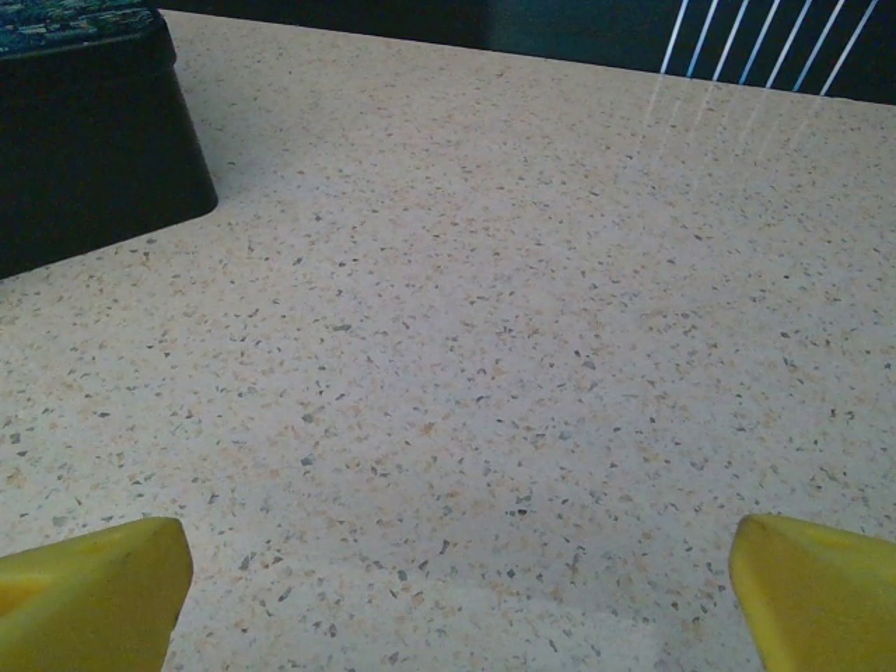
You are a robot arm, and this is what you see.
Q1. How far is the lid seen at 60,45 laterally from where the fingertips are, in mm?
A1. left: 142

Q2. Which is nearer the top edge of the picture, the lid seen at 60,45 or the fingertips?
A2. the lid seen at 60,45

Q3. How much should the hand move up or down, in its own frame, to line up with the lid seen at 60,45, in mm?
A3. up: 81

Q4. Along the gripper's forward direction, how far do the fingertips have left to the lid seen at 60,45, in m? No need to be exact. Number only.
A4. 0.15

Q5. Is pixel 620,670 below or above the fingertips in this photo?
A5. below

